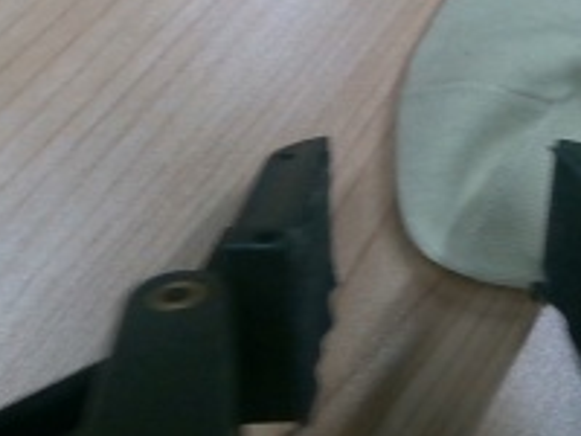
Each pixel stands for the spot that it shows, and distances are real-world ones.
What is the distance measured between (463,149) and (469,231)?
0.048 feet

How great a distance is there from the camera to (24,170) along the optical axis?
0.116 metres

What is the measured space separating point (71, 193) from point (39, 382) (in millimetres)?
31

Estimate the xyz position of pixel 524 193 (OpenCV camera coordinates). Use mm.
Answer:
(42, -4, 109)

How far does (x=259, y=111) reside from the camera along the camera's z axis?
0.390 ft

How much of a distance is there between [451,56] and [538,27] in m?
0.017

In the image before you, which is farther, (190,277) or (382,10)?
(382,10)

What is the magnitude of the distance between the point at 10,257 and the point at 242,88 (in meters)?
0.049

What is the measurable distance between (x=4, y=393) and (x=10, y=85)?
5.3cm

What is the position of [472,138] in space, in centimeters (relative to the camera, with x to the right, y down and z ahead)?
(3.3, -1.4, 10.9)

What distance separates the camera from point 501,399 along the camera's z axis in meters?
0.104

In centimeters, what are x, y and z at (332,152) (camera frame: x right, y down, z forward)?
(0.8, -1.2, 11.3)

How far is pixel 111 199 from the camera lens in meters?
0.115

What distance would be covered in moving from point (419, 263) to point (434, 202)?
1.1 centimetres

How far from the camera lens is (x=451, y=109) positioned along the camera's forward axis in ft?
0.360

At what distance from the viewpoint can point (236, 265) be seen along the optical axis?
74mm

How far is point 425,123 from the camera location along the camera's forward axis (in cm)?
11.1

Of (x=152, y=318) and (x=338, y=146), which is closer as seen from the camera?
(x=152, y=318)

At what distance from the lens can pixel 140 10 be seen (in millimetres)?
125

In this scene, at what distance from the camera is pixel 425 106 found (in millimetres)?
112
